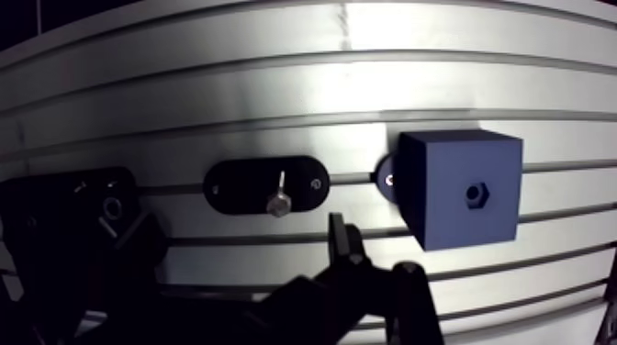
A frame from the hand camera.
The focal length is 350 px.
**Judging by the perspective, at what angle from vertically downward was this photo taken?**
roughly 12 deg

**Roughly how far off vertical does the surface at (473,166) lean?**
roughly 88 deg

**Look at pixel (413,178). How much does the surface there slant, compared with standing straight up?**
roughly 5 deg

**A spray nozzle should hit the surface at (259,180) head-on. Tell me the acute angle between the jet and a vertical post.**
roughly 14 deg

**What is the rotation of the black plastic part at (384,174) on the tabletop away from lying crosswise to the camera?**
roughly 82 deg

